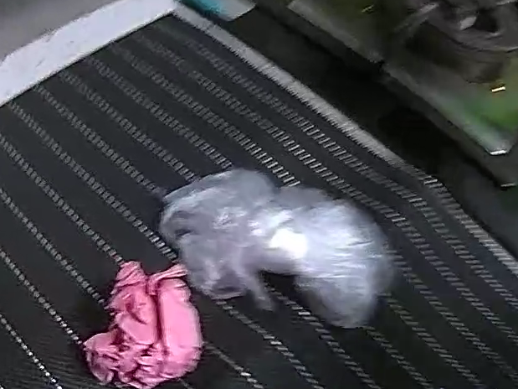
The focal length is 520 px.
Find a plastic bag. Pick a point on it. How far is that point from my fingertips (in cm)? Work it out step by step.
Where the fingertips would meet: at (215, 385), depth ≈ 13.1 cm
Plastic bag: at (236, 229), depth ≈ 21.0 cm
Ahead = object depth − fingertip depth = 21.0 − 13.1 = 7.9 cm
Right of the fingertips ≈ 0.8 cm
Down from the fingertips ≈ -4.4 cm
Straight-line distance = √(ahead² + right² + down²) = √(7.9² + 0.8² + (-4.4)²) = 9.1 cm
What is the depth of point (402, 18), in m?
0.329
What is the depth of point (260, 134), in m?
0.294
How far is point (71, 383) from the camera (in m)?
0.212
